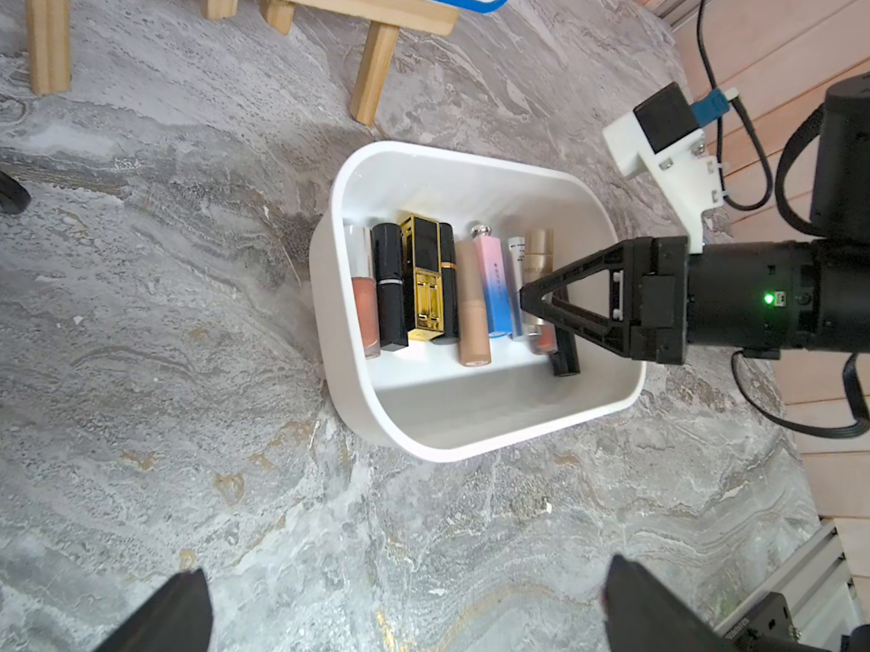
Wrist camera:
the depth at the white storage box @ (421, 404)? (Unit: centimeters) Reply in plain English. About 30.1 cm from the camera.
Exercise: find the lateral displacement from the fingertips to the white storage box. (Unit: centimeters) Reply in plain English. Just about 0.9 cm to the right.
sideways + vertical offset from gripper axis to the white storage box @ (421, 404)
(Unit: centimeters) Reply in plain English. The gripper should go 0.9 cm to the right and 9.3 cm down.
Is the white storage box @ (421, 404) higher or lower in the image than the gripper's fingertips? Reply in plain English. In the image, the white storage box @ (421, 404) appears higher than the gripper's fingertips.
